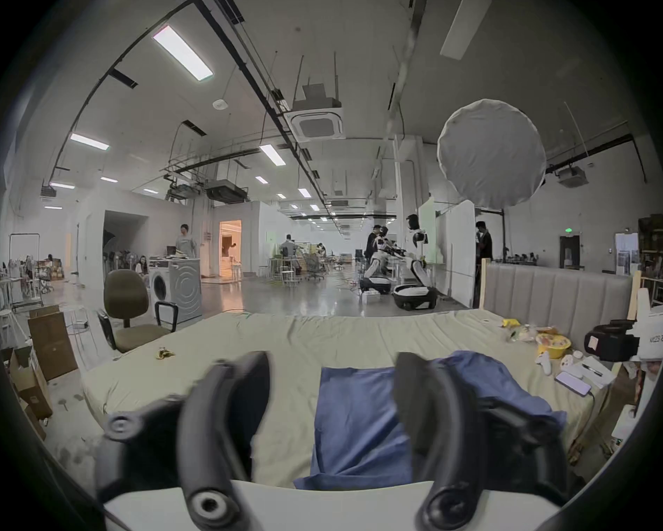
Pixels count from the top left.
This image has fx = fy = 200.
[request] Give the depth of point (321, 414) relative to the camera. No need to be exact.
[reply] I'd estimate 0.41m.
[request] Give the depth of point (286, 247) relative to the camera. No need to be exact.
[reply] I'd estimate 6.59m.
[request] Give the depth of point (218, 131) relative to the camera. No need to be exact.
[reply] I'd estimate 4.98m.
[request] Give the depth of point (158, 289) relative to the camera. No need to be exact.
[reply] I'd estimate 2.00m.
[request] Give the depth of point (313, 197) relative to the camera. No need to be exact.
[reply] I'd estimate 8.16m.
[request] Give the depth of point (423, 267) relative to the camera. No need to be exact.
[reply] I'd estimate 3.11m.
